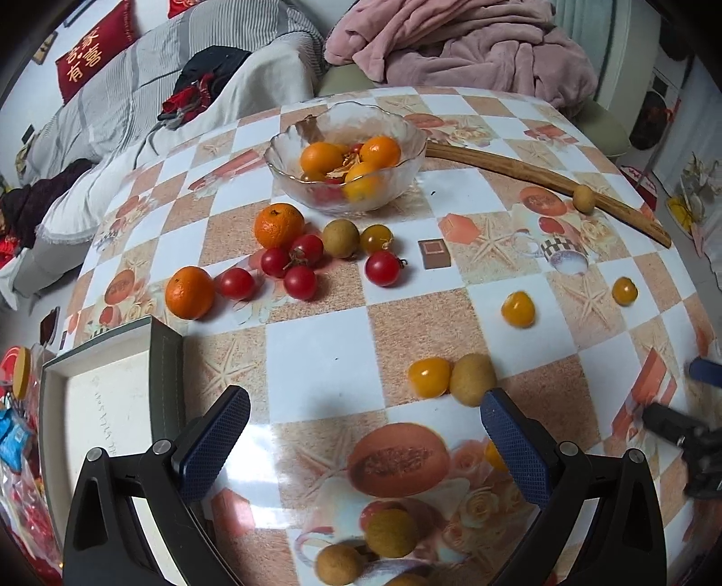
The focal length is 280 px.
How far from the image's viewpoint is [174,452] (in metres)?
0.060

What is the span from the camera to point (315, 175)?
0.208m

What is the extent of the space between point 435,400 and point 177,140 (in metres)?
0.935

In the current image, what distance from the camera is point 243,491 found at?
125mm

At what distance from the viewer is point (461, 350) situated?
0.505ft

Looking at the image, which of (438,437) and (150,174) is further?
(150,174)

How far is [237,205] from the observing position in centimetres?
23.4

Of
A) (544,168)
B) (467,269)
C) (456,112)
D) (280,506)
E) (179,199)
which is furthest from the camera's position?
(456,112)

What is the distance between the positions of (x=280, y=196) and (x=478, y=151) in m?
0.199

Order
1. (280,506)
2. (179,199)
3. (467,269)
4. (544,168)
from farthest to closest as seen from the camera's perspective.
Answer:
(179,199), (544,168), (467,269), (280,506)

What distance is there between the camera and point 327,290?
7.11 inches

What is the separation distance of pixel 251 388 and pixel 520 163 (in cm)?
30.5

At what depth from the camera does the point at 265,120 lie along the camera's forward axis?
1.001ft

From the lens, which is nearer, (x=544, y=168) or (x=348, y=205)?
(x=348, y=205)

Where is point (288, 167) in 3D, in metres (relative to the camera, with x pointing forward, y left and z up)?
(0.209, 0.064, 0.119)

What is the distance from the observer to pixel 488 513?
0.109 m

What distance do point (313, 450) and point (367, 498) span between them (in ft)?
0.129

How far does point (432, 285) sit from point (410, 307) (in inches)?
0.87

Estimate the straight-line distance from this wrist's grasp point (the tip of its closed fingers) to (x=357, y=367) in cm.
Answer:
2.5

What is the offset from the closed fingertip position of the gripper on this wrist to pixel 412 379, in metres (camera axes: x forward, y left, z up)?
(0.006, -0.025, -0.002)

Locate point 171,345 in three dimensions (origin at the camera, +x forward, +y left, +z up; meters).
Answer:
(0.157, 0.132, -0.026)

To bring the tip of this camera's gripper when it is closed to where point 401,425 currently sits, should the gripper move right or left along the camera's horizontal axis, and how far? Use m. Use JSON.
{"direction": "right", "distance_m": 0.020}

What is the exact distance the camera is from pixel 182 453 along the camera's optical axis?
0.198ft

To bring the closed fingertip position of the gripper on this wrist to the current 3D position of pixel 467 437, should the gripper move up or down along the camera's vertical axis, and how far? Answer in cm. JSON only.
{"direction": "down", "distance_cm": 3.5}

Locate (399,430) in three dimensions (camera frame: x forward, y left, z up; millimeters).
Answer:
(137, -19, -65)

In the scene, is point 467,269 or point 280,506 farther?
point 467,269

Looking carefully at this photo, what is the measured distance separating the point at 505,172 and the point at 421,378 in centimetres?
21.6
